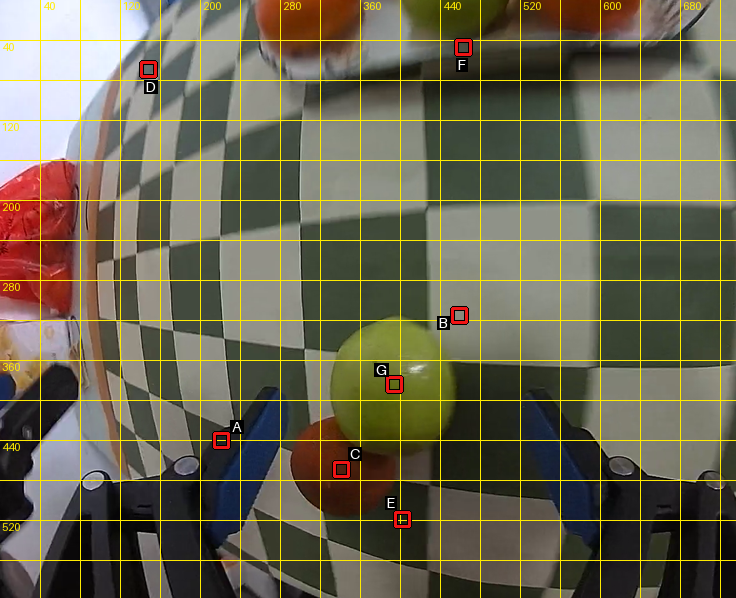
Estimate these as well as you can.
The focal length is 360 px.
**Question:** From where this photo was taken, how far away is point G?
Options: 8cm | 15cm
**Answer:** 15cm

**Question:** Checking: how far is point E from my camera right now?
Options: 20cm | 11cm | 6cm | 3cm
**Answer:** 20cm

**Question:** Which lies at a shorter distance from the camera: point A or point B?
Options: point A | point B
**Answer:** point A

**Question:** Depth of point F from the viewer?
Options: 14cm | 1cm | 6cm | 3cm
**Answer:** 14cm

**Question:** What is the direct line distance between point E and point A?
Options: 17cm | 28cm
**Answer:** 17cm

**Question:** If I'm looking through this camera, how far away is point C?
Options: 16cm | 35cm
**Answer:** 16cm

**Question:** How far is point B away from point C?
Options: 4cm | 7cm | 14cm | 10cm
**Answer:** 10cm

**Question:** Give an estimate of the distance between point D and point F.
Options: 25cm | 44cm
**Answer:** 44cm

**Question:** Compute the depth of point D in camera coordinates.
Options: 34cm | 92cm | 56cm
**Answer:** 34cm

